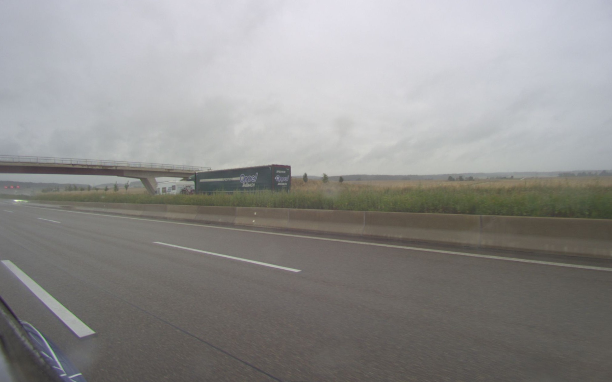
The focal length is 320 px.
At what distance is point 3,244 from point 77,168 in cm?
6111

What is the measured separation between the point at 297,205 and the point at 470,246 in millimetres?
6714

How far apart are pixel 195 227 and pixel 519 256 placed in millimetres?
11840

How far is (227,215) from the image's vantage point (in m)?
15.7

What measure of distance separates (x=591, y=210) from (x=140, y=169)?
74.5m

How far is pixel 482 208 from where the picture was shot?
885 centimetres

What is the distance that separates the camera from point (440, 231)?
9.10 m

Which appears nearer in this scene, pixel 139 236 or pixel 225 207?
pixel 139 236

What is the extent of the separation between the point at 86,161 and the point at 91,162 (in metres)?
0.91

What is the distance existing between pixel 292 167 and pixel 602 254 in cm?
2406

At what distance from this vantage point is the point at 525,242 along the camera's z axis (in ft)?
25.3

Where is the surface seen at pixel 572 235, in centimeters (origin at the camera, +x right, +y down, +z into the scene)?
(620, 102, 726)

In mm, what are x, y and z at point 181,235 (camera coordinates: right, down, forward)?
(-4255, 1581, 11267)

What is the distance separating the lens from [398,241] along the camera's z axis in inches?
382

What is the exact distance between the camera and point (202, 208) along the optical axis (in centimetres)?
1720

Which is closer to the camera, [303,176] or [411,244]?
[411,244]

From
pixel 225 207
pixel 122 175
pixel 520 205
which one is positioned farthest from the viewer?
pixel 122 175

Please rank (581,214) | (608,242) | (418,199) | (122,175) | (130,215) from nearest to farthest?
(608,242)
(581,214)
(418,199)
(130,215)
(122,175)

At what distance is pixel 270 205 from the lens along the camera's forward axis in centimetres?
1412

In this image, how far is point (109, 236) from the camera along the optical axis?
449 inches

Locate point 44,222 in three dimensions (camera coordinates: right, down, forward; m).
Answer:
(-15.32, 1.88, 18.95)

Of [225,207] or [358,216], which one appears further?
[225,207]

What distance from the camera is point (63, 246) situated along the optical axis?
9203 mm
